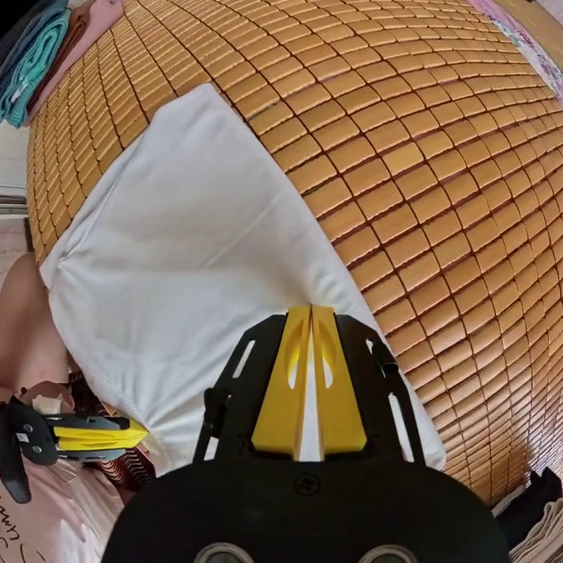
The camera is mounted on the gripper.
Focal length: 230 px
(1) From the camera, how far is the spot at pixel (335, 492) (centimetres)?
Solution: 3.6 centimetres
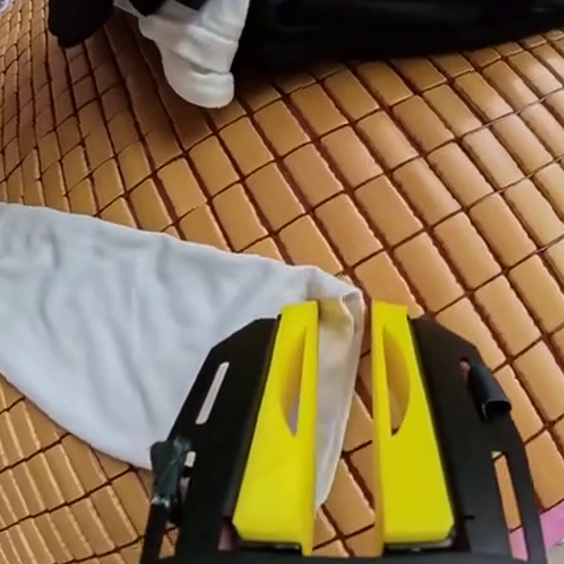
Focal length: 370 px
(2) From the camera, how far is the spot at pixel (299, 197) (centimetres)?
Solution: 22.5 centimetres
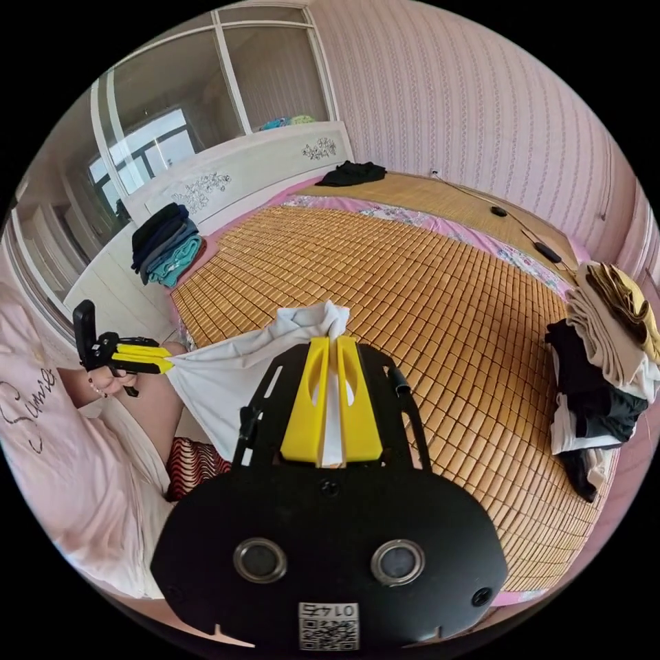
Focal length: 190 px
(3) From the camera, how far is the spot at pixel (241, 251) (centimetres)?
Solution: 74.8 centimetres
